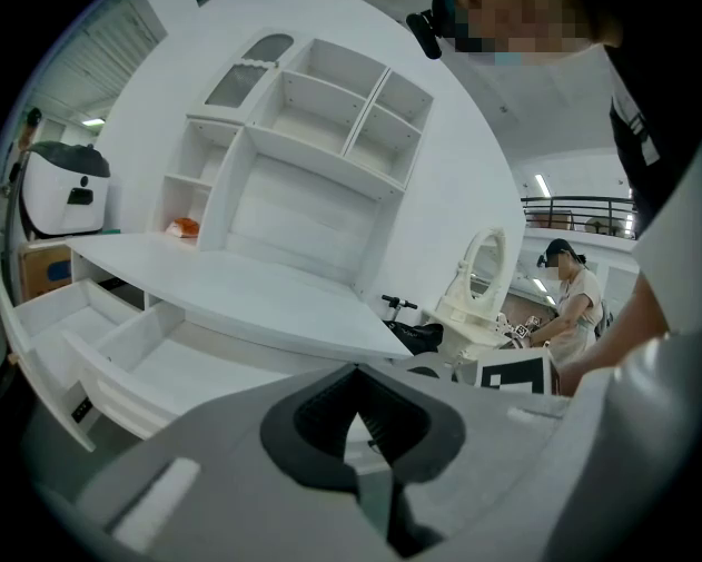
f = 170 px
- depth of the spot at (389, 311): 101.0 cm
- which nearer the spot at (359, 188) or the spot at (289, 288): the spot at (289, 288)
- the spot at (312, 264) z distance from camera: 83.6 cm
- measured depth of the spot at (239, 218): 69.7 cm
- nearer item, the spot at (336, 259) vs the spot at (393, 212): the spot at (393, 212)
